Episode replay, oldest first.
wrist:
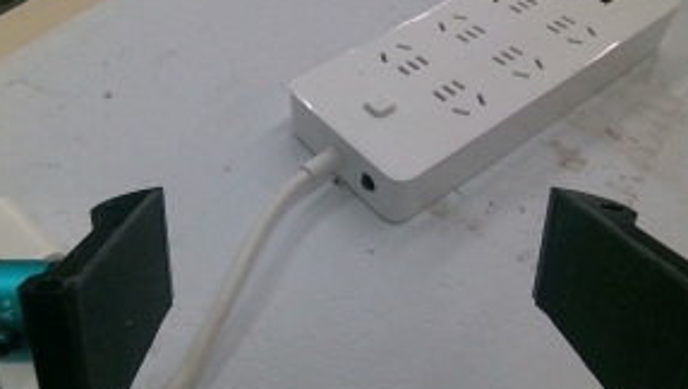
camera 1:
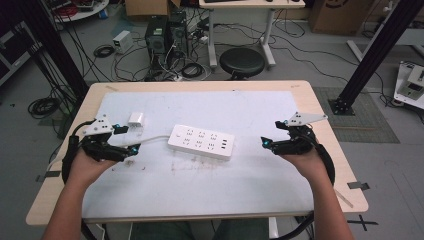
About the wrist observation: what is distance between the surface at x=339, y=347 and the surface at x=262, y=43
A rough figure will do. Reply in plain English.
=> From the surface at x=339, y=347 to the surface at x=262, y=43 it is 21cm.
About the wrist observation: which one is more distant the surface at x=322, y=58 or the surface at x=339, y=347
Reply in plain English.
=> Of the surface at x=322, y=58 and the surface at x=339, y=347, the one with the larger depth is the surface at x=322, y=58.
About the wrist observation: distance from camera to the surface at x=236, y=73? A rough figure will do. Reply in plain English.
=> The camera is separated from the surface at x=236, y=73 by 32cm.
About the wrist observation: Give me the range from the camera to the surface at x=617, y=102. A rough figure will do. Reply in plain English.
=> The depth of the surface at x=617, y=102 is 30cm.
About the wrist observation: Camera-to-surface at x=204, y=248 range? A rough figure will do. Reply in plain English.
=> The camera is separated from the surface at x=204, y=248 by 24cm.
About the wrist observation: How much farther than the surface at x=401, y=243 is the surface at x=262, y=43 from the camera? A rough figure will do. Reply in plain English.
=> The extra depth of the surface at x=262, y=43 over the surface at x=401, y=243 is 10cm.
